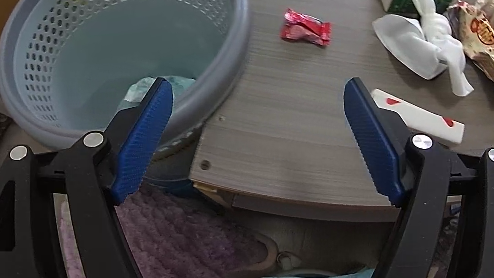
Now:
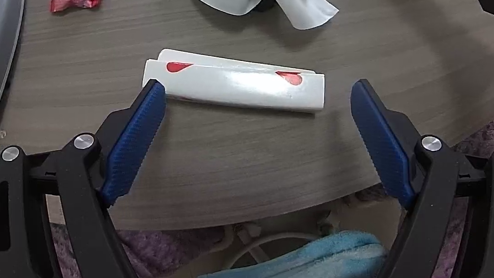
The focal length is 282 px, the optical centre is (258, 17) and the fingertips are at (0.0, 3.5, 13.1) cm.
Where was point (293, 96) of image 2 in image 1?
[449, 133]
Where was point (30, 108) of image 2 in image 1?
[258, 105]
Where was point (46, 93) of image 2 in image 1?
[277, 98]
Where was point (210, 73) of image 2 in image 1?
[411, 110]
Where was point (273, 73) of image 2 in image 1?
[441, 118]
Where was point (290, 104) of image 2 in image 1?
[446, 137]
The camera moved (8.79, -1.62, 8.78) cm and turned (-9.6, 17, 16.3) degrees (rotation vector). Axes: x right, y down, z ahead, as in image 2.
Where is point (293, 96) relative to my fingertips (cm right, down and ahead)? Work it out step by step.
In image 1: (449, 133)
Lens distortion: too large to triangulate
Estimated depth: about 12.6 cm
Right of the camera: about 1.6 cm
Down from the camera: about 3.7 cm
From the fingertips = (right, down, depth) - fingertips = (1.6, 3.7, 12.6) - (0.0, 3.5, 13.1) = (1.6, 0.2, -0.5) cm
Is that point where the fingertips would close? yes
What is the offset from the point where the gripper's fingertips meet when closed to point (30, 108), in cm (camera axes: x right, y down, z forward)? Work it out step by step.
In image 1: (258, 105)
Lens distortion: too large to triangulate
Estimated depth: about 12.0 cm
Right of the camera: about -13.5 cm
Down from the camera: about 5.4 cm
From the fingertips = (right, down, depth) - fingertips = (-13.5, 5.4, 12.0) - (0.0, 3.5, 13.1) = (-13.5, 1.9, -1.1) cm
Is that point where the fingertips would close? no
